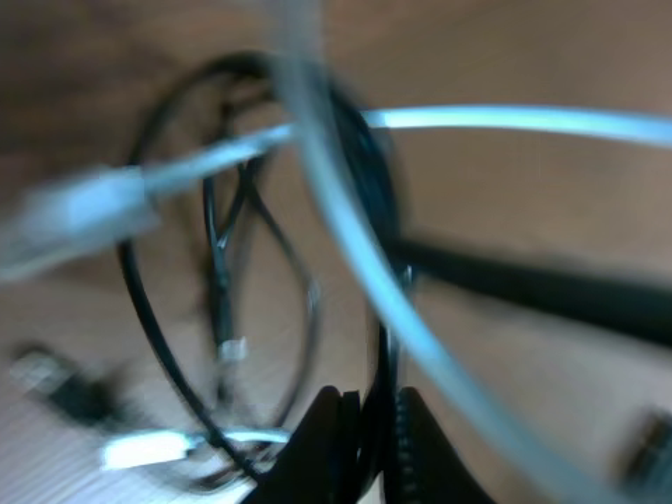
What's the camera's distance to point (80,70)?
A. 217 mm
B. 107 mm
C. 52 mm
A
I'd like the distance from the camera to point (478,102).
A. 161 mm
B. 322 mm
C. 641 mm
B
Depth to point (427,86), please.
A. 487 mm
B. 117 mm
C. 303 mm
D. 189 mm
C
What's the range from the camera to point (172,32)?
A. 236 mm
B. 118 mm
A
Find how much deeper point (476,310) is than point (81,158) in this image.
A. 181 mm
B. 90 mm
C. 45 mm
B
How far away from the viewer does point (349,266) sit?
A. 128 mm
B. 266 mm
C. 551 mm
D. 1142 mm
B
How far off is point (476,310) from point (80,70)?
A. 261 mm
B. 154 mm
A
